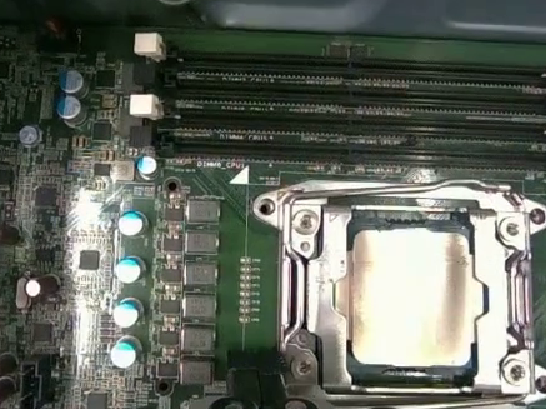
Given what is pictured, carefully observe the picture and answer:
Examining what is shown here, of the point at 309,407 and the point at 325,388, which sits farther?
the point at 325,388

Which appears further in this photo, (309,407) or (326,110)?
(326,110)

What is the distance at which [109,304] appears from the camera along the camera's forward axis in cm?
16.4

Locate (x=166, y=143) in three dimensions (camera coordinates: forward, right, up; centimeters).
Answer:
(15.6, -3.4, 2.0)

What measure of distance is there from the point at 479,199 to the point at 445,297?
3.7cm

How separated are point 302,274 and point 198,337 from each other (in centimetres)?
4.0

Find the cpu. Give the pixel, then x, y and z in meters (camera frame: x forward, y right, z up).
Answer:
[412, 303], at (0.167, 0.045, -0.032)

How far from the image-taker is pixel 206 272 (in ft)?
0.530

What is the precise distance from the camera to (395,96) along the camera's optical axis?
17.9cm

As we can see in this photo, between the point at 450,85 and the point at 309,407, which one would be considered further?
the point at 450,85

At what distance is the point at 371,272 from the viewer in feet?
0.548

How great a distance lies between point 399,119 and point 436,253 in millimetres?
48

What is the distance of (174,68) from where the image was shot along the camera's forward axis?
16.4cm

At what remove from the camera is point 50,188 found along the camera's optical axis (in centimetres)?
16.4

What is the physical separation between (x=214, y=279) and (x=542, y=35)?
0.481 ft

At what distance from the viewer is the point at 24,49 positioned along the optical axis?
0.167m

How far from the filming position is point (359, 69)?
6.99 inches

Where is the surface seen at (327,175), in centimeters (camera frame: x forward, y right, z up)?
(17.5, 1.9, 1.0)
